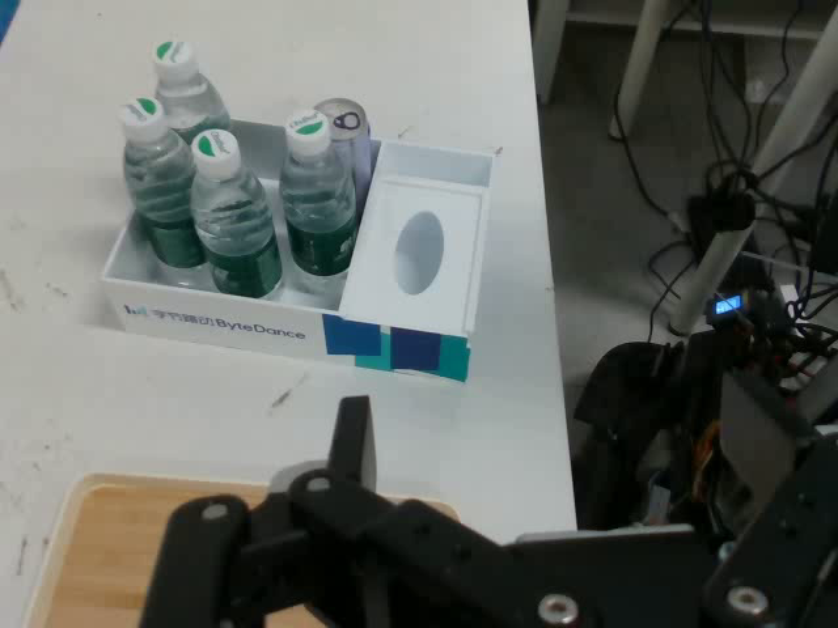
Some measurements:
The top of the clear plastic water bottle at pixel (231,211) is 192 mm above the work surface.
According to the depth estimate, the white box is 633 mm from the camera.
